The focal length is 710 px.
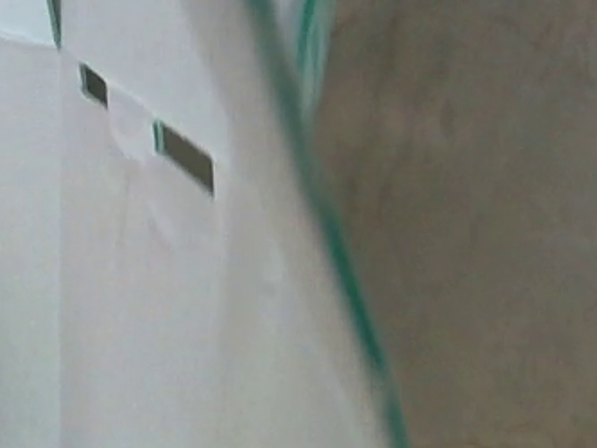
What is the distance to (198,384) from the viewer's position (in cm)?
12.9

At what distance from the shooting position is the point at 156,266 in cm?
13.3

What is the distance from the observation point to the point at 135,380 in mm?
145

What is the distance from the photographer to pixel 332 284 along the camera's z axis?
10.6cm

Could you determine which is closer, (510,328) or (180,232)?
(510,328)

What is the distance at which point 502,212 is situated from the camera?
88 millimetres

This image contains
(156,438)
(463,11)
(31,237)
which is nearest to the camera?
(463,11)

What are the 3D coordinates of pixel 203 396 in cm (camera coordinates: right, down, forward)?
(-1.8, 3.2, 12.8)

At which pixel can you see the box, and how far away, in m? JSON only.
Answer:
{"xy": [149, 282], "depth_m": 0.135}

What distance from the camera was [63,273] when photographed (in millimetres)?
160

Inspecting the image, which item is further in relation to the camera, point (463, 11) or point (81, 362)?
point (81, 362)

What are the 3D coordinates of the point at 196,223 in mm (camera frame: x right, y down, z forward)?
(-18, 0, 123)

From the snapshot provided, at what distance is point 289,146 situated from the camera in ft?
0.352

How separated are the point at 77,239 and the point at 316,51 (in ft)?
0.250

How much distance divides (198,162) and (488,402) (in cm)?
6.0

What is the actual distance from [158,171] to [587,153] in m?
0.073

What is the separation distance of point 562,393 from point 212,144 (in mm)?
64

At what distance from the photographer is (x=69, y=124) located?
14.7cm
